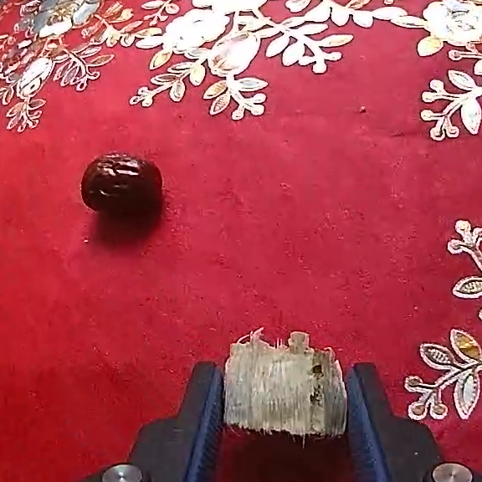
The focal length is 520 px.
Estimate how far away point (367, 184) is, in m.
0.156
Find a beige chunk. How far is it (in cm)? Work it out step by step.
Location: (277, 388)
Endpoints: (225, 381), (343, 386)
Apparent size = √((343 - 225)² + (386 - 381)²) = 118 px
Actual size ≈ 2.7 cm
Depth = focal length · actual size / apparent size = 520 · 2.7 / 118 = 11.9 cm
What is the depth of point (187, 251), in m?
0.162
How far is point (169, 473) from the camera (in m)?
0.082
